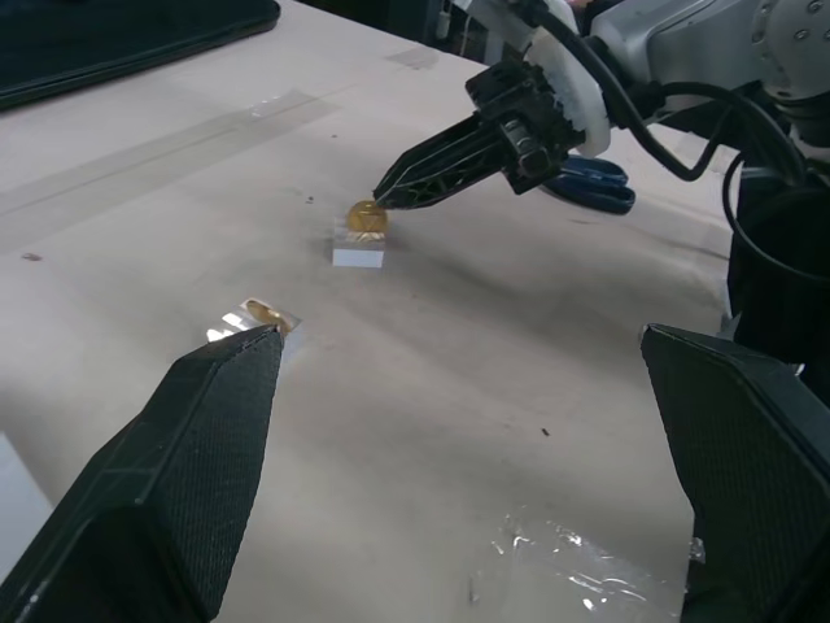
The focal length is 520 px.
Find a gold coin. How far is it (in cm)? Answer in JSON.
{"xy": [367, 219], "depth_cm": 28.9}
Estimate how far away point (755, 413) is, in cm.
6.6
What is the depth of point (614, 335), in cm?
27.9
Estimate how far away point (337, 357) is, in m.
0.236
